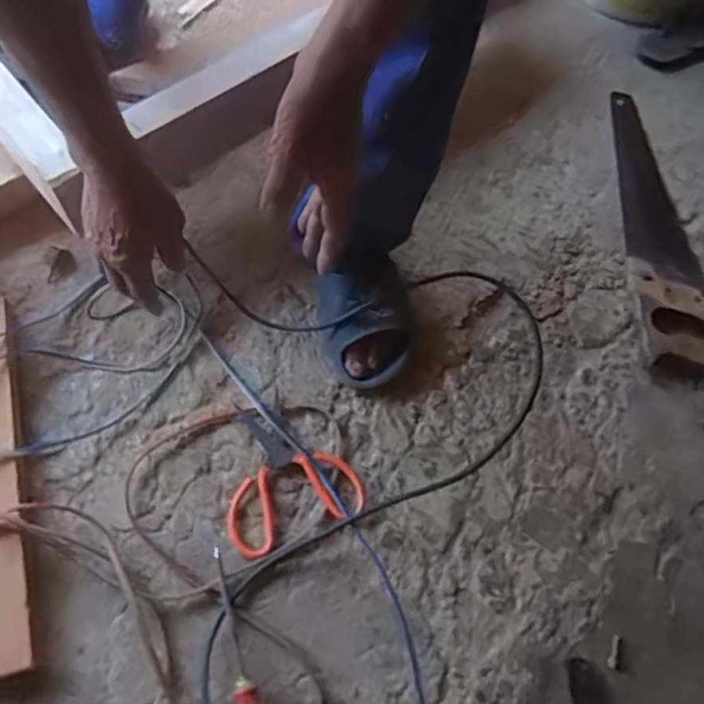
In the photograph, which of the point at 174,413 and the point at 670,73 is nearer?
the point at 174,413

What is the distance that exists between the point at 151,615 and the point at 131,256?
1.272 feet

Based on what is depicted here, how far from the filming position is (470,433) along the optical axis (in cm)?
78.4

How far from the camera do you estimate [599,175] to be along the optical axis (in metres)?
0.964

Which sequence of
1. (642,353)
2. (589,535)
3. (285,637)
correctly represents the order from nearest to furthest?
1. (285,637)
2. (589,535)
3. (642,353)

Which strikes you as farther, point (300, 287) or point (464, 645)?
point (300, 287)

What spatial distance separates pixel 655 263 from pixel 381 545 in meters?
0.548

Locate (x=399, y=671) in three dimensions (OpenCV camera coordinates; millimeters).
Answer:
(46, 323, 652)

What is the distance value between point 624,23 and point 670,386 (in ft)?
2.296

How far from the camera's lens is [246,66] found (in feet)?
2.516

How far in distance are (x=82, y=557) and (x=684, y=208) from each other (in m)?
0.955

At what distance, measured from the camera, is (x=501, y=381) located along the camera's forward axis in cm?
82.1

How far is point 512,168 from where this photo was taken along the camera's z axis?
96.9cm

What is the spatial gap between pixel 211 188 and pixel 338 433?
1.392 feet

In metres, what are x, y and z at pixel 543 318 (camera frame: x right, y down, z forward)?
(0.258, -0.049, 0.856)

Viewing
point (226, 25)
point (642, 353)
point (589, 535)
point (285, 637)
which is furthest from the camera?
point (226, 25)

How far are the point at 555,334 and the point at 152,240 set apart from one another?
0.566m

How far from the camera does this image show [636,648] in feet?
2.267

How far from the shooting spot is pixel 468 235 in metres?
0.898

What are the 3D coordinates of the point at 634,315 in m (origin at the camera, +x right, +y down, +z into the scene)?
(0.374, -0.051, 0.848)

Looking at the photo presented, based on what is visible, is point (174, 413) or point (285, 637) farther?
point (174, 413)

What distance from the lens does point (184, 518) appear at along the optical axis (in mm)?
697

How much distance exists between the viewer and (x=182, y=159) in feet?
2.532
